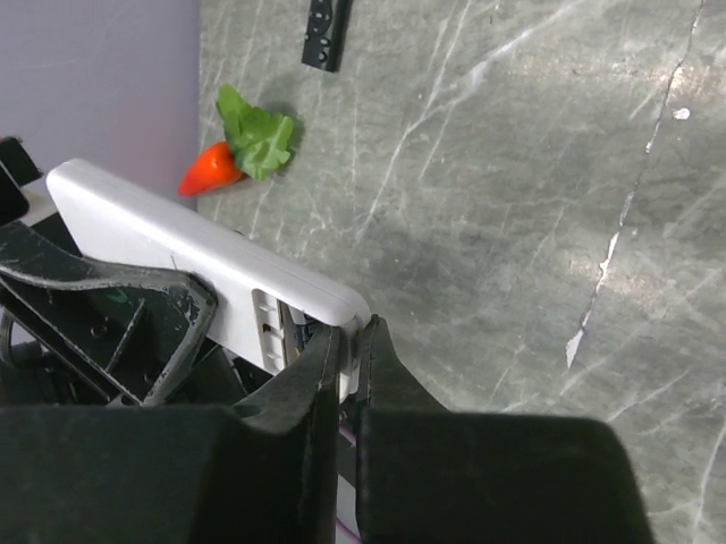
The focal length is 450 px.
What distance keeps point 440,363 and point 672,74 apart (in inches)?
9.25

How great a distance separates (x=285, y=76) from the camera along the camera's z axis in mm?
427

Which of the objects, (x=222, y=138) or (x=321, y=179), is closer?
(x=321, y=179)

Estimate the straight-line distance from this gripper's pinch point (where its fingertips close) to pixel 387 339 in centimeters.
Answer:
3.2

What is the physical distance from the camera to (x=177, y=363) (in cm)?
16.3

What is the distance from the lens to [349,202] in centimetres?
39.1

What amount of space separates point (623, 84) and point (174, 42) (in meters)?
0.521

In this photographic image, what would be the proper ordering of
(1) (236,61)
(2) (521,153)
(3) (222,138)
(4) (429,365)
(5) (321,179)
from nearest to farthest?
(2) (521,153)
(4) (429,365)
(5) (321,179)
(1) (236,61)
(3) (222,138)

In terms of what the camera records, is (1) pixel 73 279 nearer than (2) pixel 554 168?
Yes

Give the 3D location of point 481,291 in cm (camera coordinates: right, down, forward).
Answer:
(7.7, 1.6, 31.3)

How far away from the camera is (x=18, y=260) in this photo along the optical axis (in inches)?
7.05

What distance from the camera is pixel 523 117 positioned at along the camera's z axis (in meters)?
0.272

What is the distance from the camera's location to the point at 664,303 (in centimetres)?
23.5

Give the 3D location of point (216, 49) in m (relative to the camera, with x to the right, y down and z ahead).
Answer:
(-0.177, -0.252, 0.507)

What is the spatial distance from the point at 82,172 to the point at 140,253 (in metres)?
0.037

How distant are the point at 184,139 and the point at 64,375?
418mm

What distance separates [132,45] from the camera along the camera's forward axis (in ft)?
1.691

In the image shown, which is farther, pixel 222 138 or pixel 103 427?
pixel 222 138

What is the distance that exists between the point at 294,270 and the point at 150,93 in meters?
0.528

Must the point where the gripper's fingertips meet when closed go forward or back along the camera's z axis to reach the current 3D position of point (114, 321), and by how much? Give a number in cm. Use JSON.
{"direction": "forward", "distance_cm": 3.2}

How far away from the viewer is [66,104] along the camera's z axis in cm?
49.1

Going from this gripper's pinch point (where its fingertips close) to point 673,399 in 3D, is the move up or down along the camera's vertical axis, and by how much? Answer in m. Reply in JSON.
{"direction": "down", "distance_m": 0.052}

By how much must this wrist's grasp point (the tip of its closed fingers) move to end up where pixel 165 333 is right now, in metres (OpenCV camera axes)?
(-0.072, 0.006, 0.018)

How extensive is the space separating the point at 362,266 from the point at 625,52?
243 millimetres

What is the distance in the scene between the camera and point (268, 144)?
0.433m

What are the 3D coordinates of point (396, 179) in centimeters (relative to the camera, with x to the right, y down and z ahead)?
(2.0, -7.1, 35.1)

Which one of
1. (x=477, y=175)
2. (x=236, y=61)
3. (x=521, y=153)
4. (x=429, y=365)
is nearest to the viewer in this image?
(x=521, y=153)
